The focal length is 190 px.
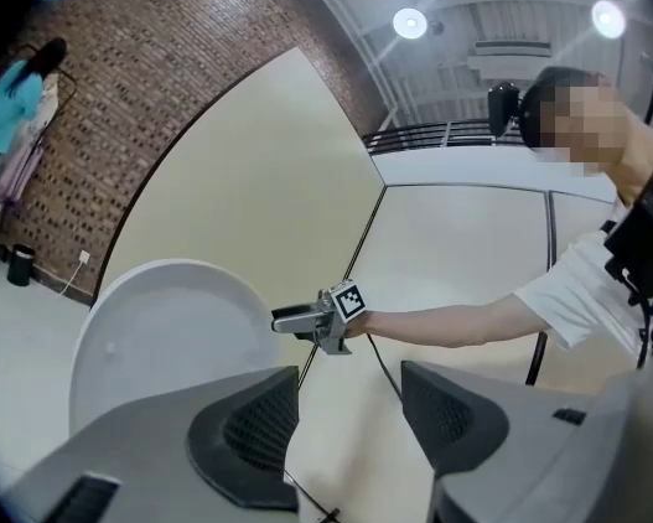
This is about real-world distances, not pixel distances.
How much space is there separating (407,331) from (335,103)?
3.096 feet

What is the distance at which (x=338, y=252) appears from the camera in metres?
0.914

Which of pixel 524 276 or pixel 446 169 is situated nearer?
pixel 524 276

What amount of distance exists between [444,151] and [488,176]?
2.113 feet

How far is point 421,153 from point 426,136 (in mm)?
676

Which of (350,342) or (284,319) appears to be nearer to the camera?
(284,319)

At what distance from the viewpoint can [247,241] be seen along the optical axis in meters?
0.600

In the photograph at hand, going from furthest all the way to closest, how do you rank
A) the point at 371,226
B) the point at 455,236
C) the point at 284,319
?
the point at 371,226 → the point at 455,236 → the point at 284,319

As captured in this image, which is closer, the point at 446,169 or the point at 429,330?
the point at 429,330

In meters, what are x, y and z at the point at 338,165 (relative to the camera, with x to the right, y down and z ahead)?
(0.049, -0.440, 0.812)

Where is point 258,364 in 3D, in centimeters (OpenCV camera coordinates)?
(-14.9, 21.6, 35.8)

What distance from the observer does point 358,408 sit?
62.0cm

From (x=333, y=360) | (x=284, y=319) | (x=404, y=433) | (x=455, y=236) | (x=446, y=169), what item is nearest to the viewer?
(x=284, y=319)

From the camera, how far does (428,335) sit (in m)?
0.355

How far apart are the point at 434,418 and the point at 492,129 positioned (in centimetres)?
304.6

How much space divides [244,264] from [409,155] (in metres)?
2.308

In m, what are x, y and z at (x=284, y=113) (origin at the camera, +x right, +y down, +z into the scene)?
(-0.163, -0.531, 0.583)

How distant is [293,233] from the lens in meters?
0.718

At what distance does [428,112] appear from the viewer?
3.189 meters

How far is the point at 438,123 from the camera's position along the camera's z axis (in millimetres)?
2130

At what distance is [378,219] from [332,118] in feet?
1.813

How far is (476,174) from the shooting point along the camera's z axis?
1.367 m

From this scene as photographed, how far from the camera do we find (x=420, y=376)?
0.228ft
